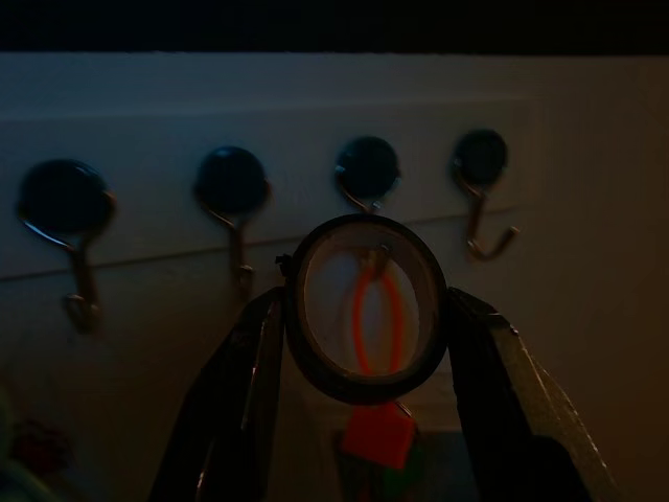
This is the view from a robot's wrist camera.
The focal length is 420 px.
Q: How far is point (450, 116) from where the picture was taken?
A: Roughly 0.159m
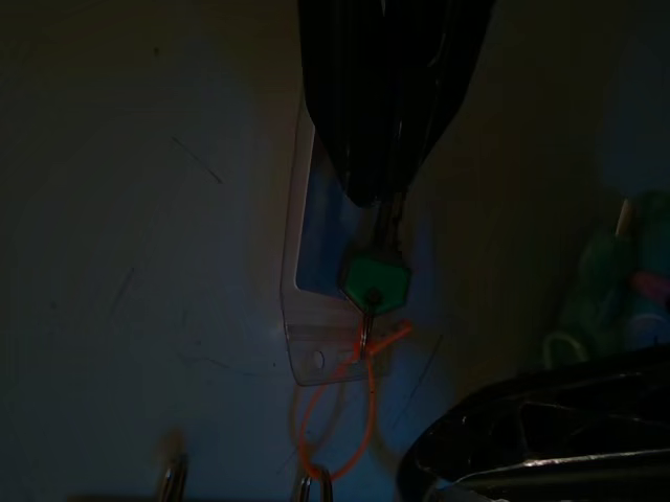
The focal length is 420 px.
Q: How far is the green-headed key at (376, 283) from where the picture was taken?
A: Roughly 0.109m
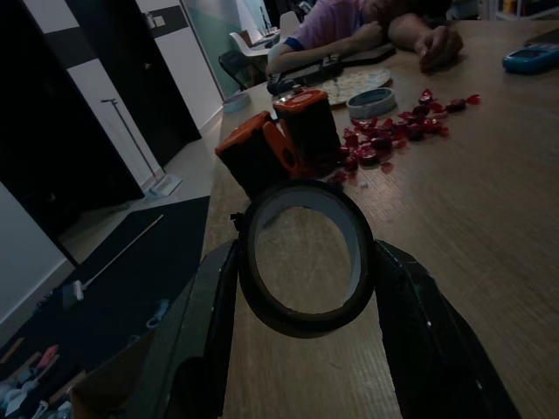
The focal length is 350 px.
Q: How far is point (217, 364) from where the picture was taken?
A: Roughly 0.071m
